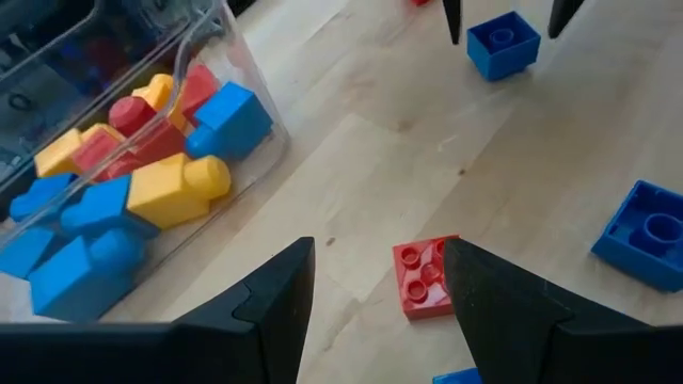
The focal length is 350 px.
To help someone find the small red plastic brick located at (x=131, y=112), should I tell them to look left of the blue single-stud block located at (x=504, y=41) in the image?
yes
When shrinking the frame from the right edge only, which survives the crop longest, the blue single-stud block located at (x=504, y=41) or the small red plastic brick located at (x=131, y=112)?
the small red plastic brick
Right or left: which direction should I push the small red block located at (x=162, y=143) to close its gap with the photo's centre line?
right
